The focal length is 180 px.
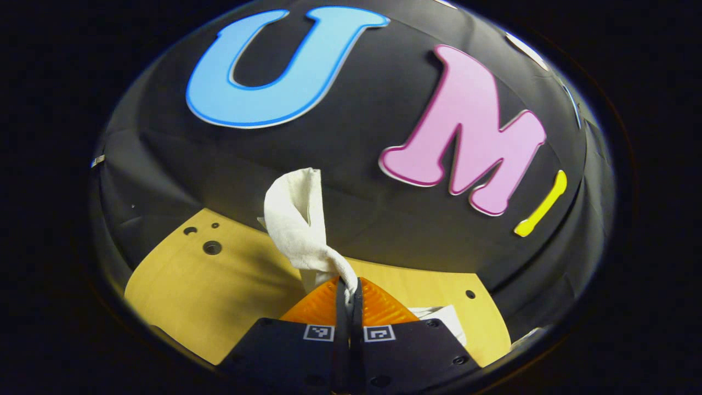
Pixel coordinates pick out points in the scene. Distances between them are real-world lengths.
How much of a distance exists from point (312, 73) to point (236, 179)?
0.853 ft

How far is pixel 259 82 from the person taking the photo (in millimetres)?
173

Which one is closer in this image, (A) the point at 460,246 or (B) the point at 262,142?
(B) the point at 262,142

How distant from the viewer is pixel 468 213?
32.0 centimetres

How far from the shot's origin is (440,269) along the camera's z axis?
1.609ft

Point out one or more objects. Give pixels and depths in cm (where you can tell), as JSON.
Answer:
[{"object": "trousers", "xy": [299, 224]}, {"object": "dark booth wall", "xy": [340, 180], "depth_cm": 28.9}, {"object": "wooden table", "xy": [180, 280]}]

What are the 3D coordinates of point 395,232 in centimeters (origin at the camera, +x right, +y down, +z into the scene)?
(9.5, 7.9, 37.0)

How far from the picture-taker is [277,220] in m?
0.148

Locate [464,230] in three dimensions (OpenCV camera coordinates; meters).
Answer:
(0.271, 0.081, 0.354)

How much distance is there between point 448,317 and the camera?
335 millimetres

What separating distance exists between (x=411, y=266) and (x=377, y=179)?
1.191 feet

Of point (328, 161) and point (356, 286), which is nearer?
point (356, 286)

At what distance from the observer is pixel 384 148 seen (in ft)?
0.814

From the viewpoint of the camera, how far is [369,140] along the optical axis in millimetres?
241

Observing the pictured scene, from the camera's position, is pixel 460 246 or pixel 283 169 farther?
pixel 460 246

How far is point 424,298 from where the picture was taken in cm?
41.2

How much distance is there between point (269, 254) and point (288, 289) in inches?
4.92

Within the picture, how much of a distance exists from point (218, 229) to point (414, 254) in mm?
556
